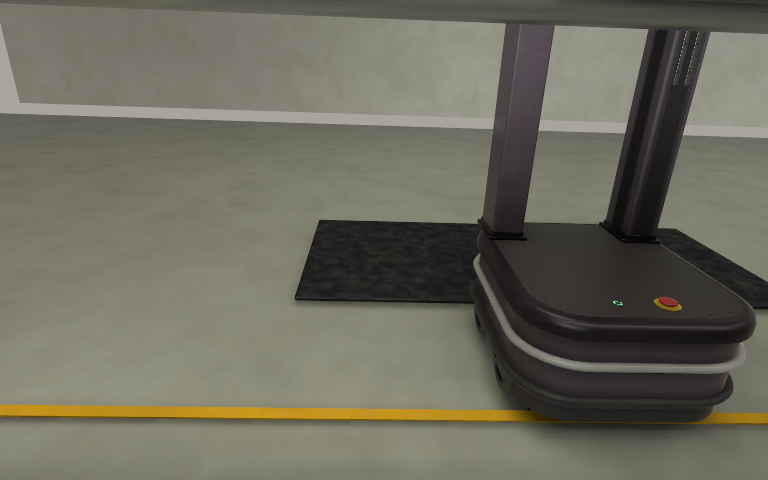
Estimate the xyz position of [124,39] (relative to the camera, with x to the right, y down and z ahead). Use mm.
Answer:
(-2989, -2309, 5359)

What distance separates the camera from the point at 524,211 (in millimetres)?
1174

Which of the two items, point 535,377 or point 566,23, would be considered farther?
point 535,377

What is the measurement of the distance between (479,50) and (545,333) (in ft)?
17.28

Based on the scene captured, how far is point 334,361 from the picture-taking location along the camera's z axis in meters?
1.14

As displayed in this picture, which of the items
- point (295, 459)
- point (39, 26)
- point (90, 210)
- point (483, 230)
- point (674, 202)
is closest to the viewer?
point (295, 459)

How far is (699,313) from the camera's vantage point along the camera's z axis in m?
0.87

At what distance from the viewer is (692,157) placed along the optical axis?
381.5 centimetres

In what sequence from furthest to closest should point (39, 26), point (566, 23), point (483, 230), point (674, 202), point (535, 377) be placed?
point (39, 26) > point (674, 202) > point (483, 230) > point (535, 377) > point (566, 23)

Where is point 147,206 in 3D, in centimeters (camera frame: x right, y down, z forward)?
(-110.7, -15.7, 217.8)

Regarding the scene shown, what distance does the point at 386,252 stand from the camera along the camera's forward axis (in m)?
1.72

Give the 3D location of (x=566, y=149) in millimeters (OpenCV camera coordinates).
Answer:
(1551, -769, 3955)

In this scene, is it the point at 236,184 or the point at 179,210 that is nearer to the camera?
the point at 179,210

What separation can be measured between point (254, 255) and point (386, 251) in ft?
1.59

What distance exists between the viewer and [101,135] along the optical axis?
3.81 meters

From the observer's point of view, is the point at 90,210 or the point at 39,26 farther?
the point at 39,26

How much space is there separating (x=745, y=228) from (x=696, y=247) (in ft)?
1.76

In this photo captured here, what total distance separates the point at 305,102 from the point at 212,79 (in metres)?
1.12

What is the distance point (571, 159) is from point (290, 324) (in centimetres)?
296.4

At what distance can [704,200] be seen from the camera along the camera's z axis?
8.572 ft

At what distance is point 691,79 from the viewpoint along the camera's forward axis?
1.06 m

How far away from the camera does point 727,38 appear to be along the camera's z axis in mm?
5505

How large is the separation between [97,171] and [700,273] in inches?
117.07
